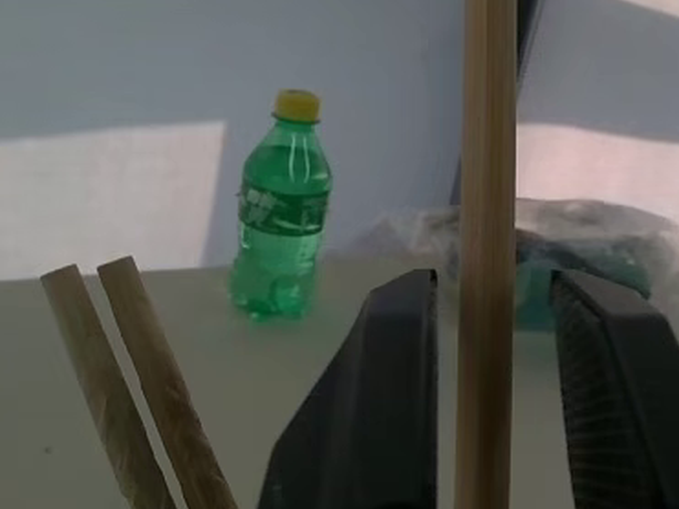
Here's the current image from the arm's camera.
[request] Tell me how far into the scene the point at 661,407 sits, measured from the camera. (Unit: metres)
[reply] Roughly 0.065 metres
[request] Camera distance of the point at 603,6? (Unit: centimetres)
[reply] Roughly 87.0 centimetres
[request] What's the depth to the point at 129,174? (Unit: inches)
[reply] Roughly 30.2 inches
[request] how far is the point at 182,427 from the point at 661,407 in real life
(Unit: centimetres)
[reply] Roughly 6.6 centimetres
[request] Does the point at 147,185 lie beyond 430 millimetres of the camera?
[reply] Yes
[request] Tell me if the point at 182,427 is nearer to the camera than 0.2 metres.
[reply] Yes
